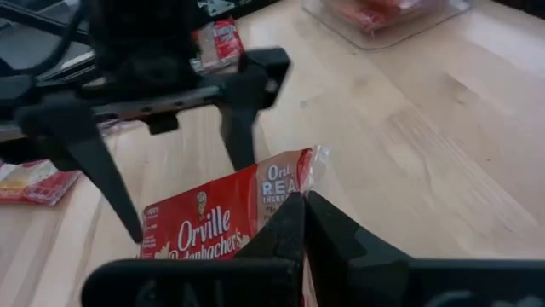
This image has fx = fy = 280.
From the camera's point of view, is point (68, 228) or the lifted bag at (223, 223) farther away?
point (68, 228)

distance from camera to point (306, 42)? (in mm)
373 mm

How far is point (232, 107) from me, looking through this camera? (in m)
0.175 m

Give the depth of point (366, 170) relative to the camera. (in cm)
21.7 cm

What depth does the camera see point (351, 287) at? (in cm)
5.7 cm

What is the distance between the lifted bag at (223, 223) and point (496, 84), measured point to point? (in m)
0.252 m

